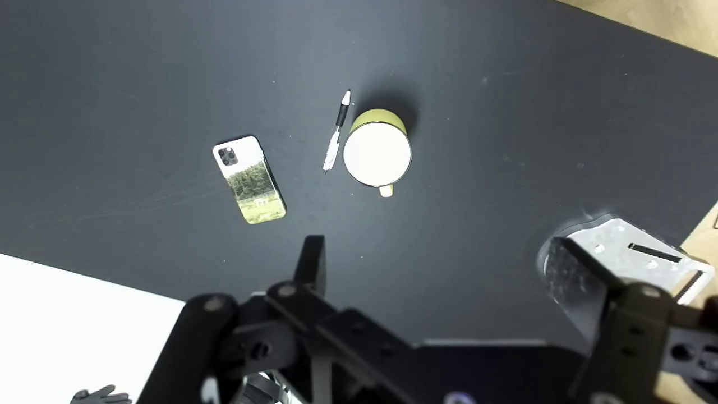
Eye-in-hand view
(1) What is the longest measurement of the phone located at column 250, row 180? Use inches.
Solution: Roughly 6.0 in
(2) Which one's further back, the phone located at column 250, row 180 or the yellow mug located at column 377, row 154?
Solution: The phone
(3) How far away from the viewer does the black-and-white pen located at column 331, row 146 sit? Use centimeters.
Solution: Roughly 65.0 cm
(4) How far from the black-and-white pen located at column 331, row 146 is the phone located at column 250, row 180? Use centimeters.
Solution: Roughly 15.0 cm
